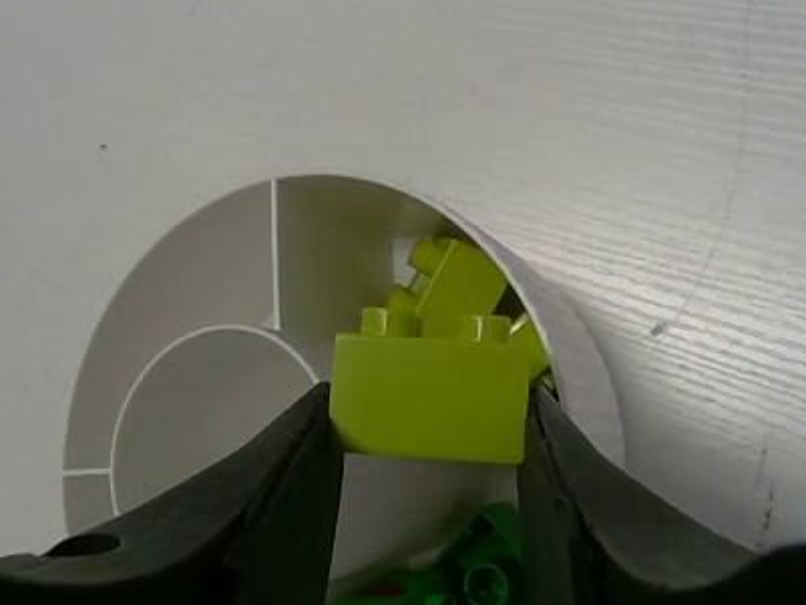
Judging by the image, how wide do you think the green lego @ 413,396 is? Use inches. 0.8 in
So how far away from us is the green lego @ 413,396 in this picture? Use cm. 12.9 cm
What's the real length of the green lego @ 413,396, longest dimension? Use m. 0.032 m
